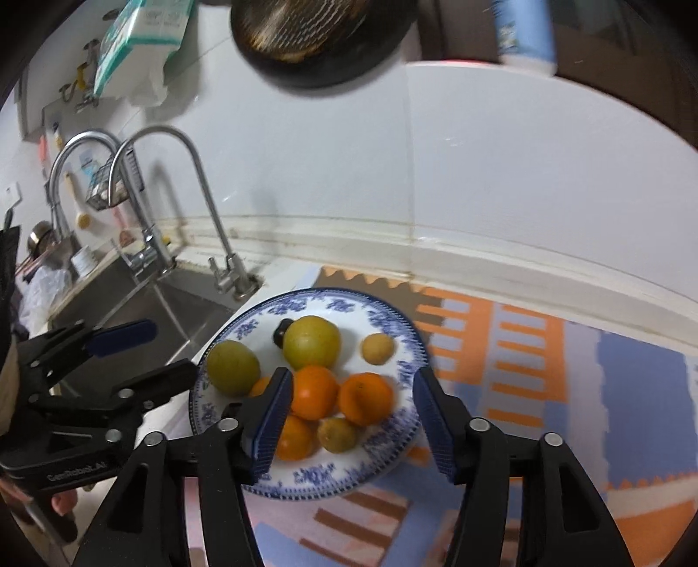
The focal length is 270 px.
The small yellow fruit at pixel column 376, row 347 width (centimetres)? About 2.8 cm
The blue-patterned white plate and the small yellow fruit at pixel column 376, row 347: which of them is farther from the lens? The small yellow fruit
